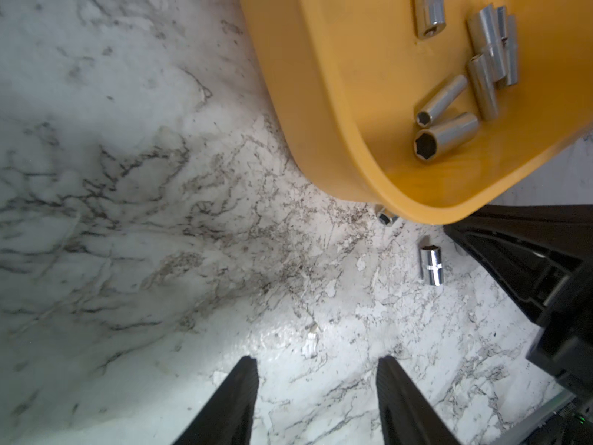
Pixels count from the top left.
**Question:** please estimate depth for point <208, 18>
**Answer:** 0.110 m

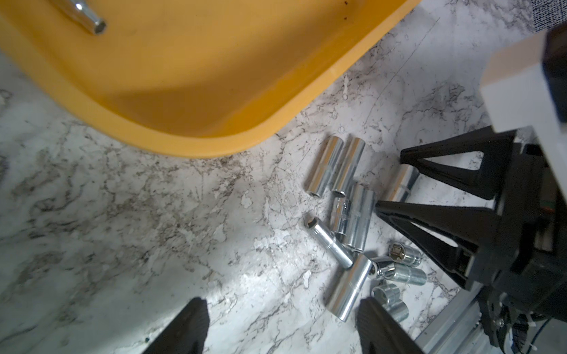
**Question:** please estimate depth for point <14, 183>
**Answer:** 0.093 m

